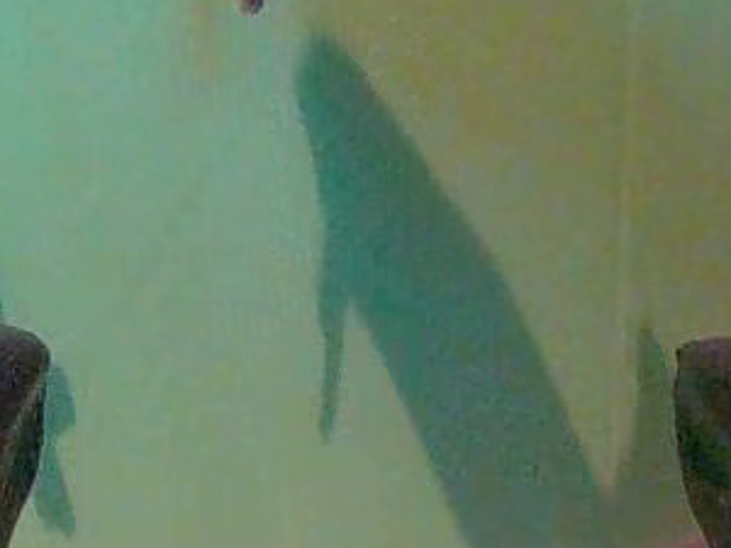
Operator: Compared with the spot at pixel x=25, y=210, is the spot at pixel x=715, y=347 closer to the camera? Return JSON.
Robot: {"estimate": true}
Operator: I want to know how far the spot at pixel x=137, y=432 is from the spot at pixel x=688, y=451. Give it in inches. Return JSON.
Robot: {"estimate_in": 7.0}
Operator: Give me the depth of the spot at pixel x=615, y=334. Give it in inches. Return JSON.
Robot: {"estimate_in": 12.8}
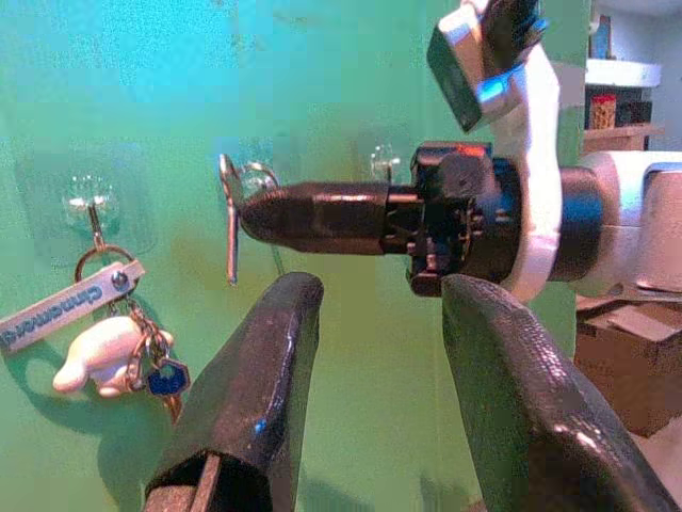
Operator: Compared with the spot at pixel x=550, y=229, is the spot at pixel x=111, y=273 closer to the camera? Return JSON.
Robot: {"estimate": false}
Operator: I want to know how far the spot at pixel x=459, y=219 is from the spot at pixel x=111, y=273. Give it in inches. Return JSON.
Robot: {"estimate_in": 6.5}
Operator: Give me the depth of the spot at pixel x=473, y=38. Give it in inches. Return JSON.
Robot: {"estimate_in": 6.1}
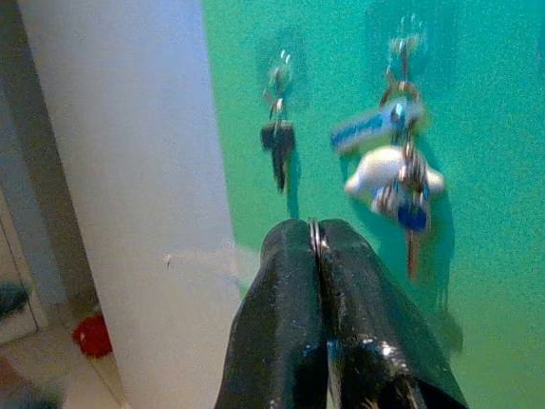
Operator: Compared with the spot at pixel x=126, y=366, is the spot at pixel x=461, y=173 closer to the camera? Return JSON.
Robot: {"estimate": true}
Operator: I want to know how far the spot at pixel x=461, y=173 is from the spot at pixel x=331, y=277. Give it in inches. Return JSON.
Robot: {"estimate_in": 6.1}
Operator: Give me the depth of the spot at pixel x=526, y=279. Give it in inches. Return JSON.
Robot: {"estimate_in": 7.3}
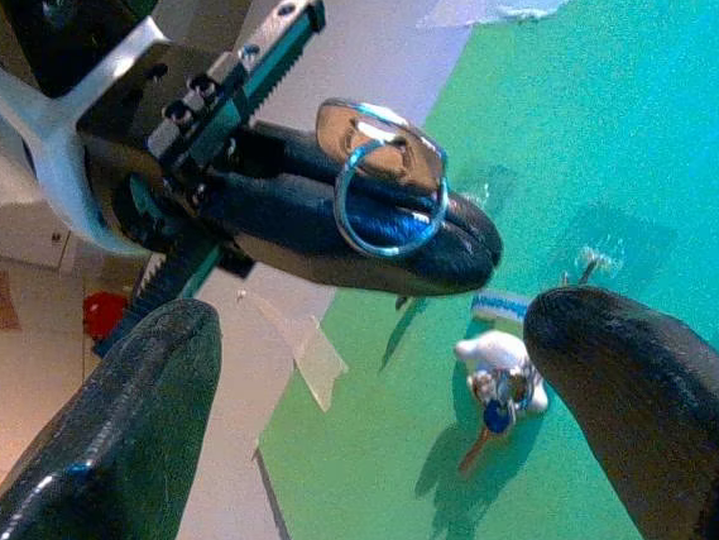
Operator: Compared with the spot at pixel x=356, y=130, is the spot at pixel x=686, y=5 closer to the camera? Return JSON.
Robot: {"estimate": false}
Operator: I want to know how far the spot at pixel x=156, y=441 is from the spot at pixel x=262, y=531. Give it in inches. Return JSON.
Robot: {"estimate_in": 16.8}
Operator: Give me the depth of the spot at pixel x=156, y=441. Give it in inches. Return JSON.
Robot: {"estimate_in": 2.7}
